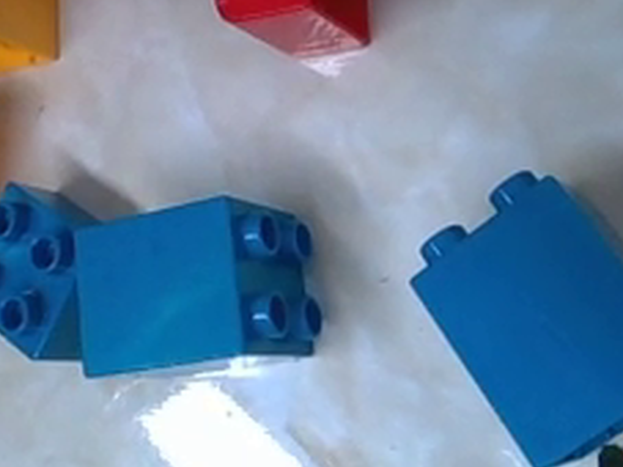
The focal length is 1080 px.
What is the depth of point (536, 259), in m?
0.18
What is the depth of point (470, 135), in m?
0.23
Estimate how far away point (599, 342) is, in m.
0.17
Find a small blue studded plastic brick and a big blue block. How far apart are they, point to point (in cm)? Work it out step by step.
Small blue studded plastic brick: at (17, 276), depth ~ 25.4 cm
Big blue block: at (561, 331), depth ~ 17.7 cm
Difference in the image plane ~ 10.3 cm
Depth difference = 25.4 - 17.7 = 7.7 cm
Straight-line distance = sqrt(difference in the image plane**2 + depth difference**2) = sqrt(10.3**2 + 7.7**2) = 12.9 cm
